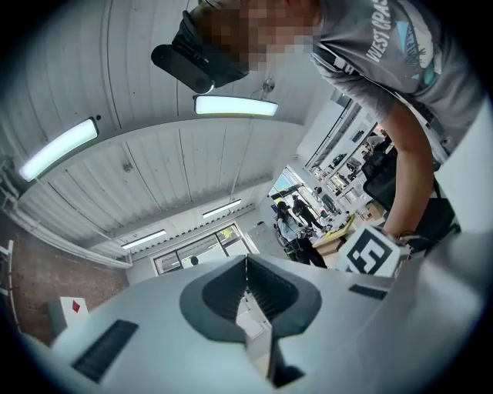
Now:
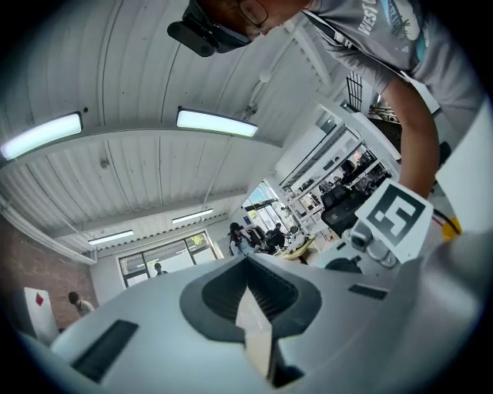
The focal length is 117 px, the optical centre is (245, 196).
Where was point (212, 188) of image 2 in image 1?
[238, 178]
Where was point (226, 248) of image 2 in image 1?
[257, 239]
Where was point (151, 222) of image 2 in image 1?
[182, 220]
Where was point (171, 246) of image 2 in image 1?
[203, 242]
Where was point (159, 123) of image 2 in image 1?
[176, 116]
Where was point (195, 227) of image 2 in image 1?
[224, 220]
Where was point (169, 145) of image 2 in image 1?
[190, 138]
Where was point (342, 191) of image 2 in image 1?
[381, 158]
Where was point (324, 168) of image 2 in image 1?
[353, 140]
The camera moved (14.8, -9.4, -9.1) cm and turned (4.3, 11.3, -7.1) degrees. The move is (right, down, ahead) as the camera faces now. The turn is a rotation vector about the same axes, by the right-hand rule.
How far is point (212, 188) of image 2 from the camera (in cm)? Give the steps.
Match in image 1: (238, 178)
Lens distortion: small
Corrected for the turn = (238, 178) rotated by (-4.3, -11.3, 7.1) degrees = (216, 184)
Shift in x = 216 − 212 = 4 px, too small to triangulate
Depth ≈ 331.5 cm
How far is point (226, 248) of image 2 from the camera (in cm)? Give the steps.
Match in image 1: (257, 239)
Lens distortion: small
Corrected for the turn = (257, 239) rotated by (-4.3, -11.3, 7.1) degrees = (228, 249)
Shift in x = 228 − 226 = 2 px, too small to triangulate
Depth ≈ 453.5 cm
